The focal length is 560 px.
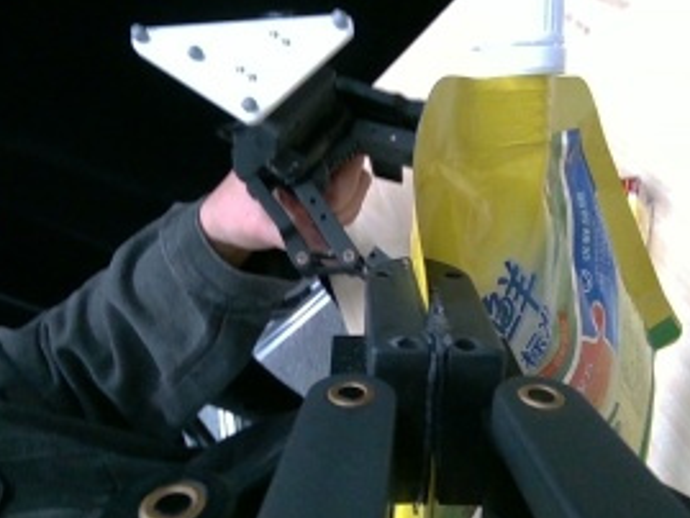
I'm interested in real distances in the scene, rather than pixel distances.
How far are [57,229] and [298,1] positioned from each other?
706 mm

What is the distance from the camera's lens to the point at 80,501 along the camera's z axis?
0.412 metres

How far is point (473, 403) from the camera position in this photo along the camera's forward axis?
80mm

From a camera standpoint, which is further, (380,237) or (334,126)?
(380,237)

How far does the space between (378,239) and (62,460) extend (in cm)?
29.0

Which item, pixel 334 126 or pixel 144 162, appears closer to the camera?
pixel 334 126

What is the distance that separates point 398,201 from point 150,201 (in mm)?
938

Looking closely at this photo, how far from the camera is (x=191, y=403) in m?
0.472

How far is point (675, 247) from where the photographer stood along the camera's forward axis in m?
0.276

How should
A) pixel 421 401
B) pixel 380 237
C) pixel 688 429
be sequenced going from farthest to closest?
pixel 380 237 → pixel 688 429 → pixel 421 401

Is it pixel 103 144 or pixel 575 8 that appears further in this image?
pixel 103 144

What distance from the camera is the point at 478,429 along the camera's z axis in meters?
0.081

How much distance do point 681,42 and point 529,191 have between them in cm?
25.4

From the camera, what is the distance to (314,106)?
0.274 m

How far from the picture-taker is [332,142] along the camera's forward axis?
11.40 inches

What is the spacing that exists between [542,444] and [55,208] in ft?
4.299

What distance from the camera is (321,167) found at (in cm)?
29.0

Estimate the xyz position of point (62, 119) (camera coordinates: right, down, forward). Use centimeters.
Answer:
(-53.7, -26.6, 106.9)

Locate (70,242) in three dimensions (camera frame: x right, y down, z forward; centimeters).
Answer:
(-60.6, -3.7, 124.1)

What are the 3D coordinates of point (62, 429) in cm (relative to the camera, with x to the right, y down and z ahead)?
(-22.0, 13.3, 43.6)

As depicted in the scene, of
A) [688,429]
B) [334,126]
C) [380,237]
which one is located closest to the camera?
[688,429]

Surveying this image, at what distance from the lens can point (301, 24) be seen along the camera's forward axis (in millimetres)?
243

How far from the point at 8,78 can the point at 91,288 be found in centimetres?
73.9
